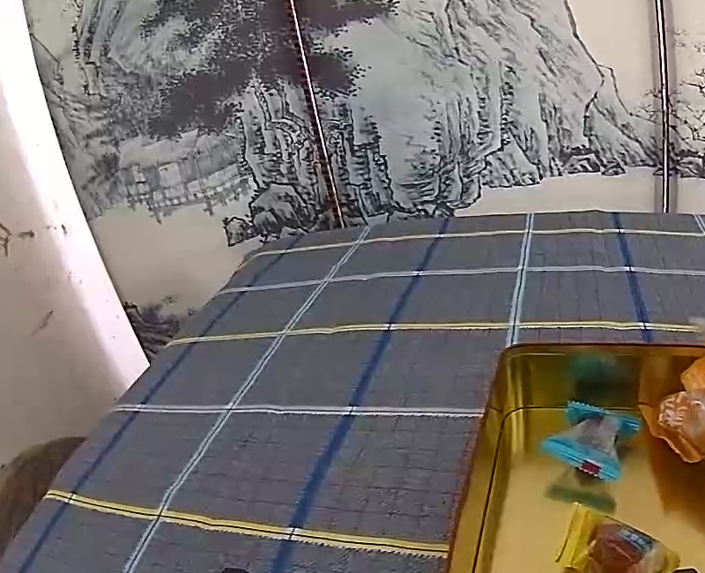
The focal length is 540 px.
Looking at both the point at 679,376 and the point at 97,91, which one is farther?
the point at 97,91

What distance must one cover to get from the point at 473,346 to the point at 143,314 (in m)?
0.811

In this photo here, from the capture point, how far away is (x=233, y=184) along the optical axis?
2.834 feet

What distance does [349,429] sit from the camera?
34.9 centimetres

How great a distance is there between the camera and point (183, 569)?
270mm

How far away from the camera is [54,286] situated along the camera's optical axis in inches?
38.00

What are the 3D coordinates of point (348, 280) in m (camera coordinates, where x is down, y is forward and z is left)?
(-0.006, 0.580, 0.004)

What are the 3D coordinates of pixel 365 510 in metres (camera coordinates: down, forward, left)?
(0.121, 0.279, -0.005)

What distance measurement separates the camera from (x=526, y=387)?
0.307 meters

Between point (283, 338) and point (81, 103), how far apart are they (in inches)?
26.63

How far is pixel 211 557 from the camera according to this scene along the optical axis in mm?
274

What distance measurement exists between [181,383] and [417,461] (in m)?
0.255

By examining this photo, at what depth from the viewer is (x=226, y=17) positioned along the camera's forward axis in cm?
73.7

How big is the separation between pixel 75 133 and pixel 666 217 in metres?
0.946

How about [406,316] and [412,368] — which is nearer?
[412,368]

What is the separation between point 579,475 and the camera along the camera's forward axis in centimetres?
26.2

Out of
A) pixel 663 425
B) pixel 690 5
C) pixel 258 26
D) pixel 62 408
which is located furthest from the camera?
pixel 62 408
